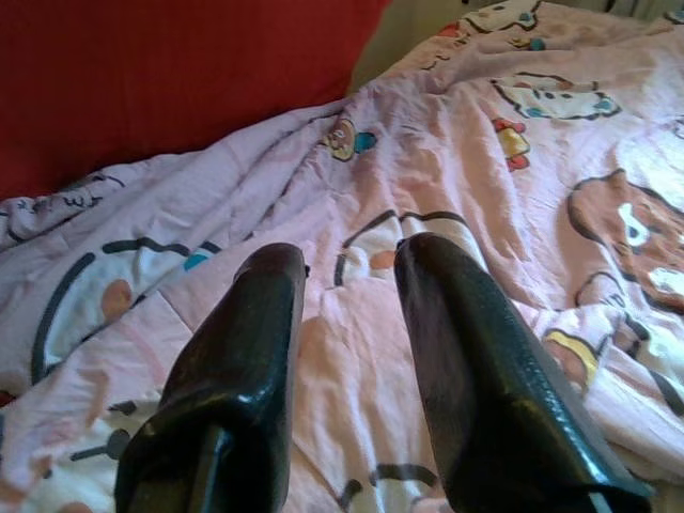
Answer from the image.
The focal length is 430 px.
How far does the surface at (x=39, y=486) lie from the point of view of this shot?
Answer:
282 mm
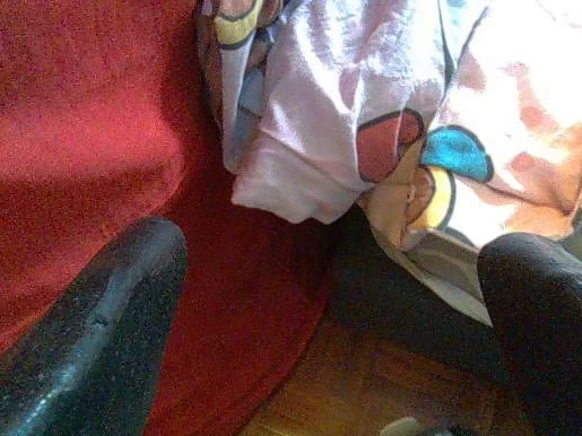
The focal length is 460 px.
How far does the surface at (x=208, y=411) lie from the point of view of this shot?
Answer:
499 mm
